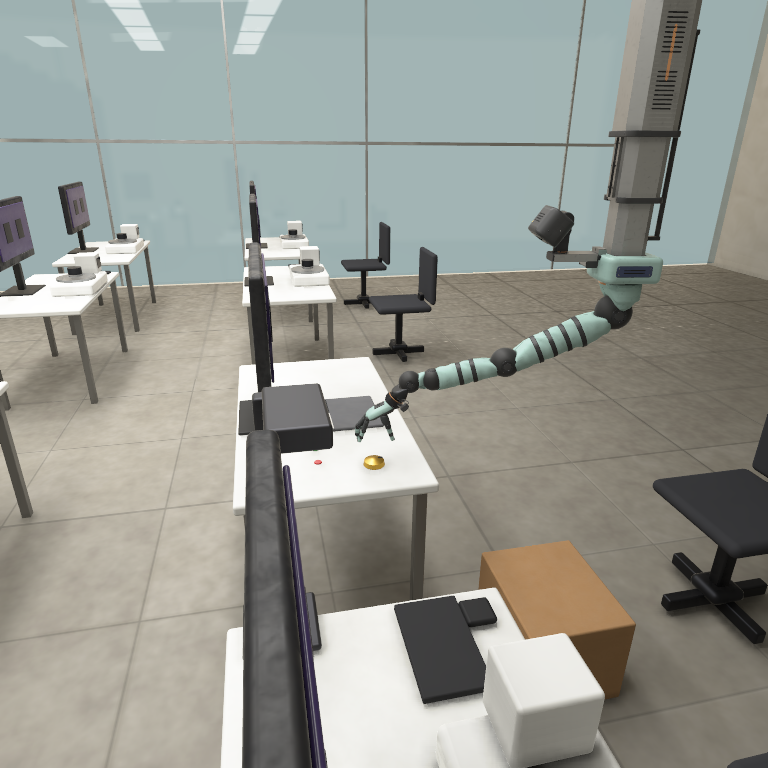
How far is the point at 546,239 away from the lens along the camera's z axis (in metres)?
1.67

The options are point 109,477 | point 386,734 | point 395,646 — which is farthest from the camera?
point 109,477

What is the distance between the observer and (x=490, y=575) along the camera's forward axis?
2.15 meters

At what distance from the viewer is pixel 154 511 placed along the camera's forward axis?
9.958 ft

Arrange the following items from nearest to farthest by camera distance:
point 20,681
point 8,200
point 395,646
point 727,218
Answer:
1. point 395,646
2. point 20,681
3. point 8,200
4. point 727,218

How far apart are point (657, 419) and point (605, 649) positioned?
2590 millimetres

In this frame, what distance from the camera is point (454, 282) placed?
8.10 meters

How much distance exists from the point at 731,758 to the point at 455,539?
1336 mm

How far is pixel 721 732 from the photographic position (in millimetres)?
1916

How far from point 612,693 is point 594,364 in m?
3.52

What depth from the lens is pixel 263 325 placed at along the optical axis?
1914 mm

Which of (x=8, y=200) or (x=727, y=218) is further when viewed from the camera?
(x=727, y=218)

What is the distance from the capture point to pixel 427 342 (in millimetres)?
5646

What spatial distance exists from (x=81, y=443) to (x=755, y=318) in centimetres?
695.1

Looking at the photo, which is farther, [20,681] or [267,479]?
[20,681]

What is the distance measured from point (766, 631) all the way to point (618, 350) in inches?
137.61

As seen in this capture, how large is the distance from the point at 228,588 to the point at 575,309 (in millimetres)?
5543

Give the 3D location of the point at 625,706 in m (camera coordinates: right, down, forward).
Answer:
(0.853, 1.139, 2.002)

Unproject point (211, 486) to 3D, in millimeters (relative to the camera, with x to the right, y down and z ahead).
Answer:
(-992, 589, 3259)

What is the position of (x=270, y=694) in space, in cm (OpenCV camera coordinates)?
(-9.0, 24.7, 45.1)

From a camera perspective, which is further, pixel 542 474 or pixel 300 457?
pixel 542 474

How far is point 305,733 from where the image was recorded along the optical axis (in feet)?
1.41

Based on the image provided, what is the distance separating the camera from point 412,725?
1.15 meters
